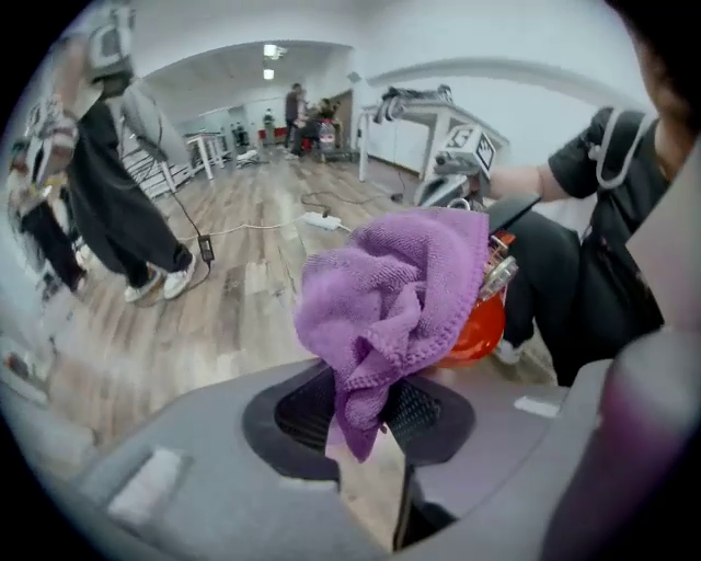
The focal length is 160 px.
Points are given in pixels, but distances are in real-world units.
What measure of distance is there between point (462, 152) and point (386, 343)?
0.318m

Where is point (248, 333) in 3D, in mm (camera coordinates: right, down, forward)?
(-333, 182, 469)

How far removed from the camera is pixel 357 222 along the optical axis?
0.999 metres

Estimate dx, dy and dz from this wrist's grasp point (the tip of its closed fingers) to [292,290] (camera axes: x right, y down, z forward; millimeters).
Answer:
(-230, -1, 498)

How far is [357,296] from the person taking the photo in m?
0.094

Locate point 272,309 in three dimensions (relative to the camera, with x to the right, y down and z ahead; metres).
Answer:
(-0.277, 0.114, 0.542)

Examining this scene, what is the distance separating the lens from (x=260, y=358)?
1.380ft

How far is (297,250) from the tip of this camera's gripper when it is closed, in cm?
74.1

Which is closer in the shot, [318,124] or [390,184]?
[390,184]

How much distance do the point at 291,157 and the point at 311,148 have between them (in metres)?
0.425

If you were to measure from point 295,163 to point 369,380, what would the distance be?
312.5 cm

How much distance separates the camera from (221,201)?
4.098 ft

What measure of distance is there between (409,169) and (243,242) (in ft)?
8.181

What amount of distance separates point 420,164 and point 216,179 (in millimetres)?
3049

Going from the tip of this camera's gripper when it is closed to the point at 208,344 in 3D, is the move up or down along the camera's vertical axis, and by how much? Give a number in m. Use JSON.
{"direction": "down", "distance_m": 0.166}

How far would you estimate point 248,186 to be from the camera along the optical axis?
1.503 metres

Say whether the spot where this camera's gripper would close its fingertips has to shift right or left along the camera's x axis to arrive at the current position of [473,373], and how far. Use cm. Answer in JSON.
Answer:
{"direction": "right", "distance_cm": 38.2}

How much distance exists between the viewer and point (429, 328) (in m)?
0.075

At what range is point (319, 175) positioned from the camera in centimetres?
176.7

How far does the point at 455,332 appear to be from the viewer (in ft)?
0.225

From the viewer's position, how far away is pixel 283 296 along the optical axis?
1.925ft

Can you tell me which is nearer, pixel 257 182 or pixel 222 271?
pixel 222 271

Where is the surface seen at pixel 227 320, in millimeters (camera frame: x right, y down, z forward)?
(-432, 151, 490)

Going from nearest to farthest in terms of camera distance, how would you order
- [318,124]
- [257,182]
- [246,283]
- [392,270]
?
[392,270], [246,283], [257,182], [318,124]

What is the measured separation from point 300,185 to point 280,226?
32.22 inches

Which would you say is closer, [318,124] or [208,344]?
[208,344]

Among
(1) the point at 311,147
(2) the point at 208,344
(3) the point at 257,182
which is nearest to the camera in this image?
(2) the point at 208,344
